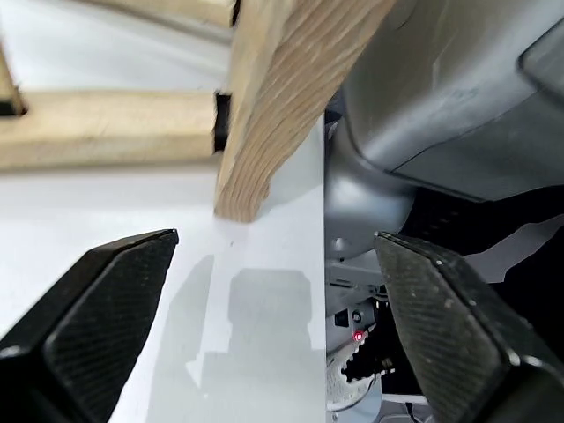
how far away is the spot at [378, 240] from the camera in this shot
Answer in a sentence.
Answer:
The camera sees the spot at [378, 240] at a depth of 9.6 centimetres.
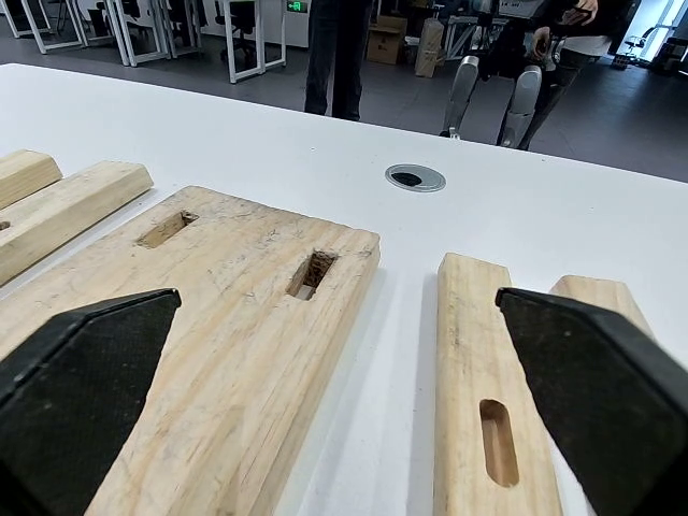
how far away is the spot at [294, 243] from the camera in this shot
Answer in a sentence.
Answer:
The camera sees the spot at [294, 243] at a depth of 19.0 centimetres.
